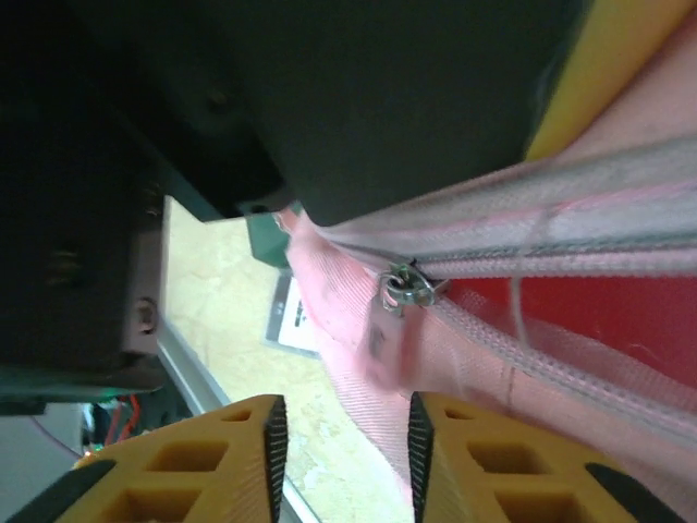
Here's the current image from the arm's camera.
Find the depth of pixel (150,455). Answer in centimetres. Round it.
7 centimetres or so.
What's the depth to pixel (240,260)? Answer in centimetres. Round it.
Estimated at 35 centimetres.
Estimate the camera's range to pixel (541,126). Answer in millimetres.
Somewhere near 50 millimetres.
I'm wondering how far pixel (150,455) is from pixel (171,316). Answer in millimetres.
Somewhere around 350 millimetres.
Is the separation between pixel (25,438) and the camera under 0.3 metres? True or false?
False
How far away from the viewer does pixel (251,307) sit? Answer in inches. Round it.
I'd say 13 inches.
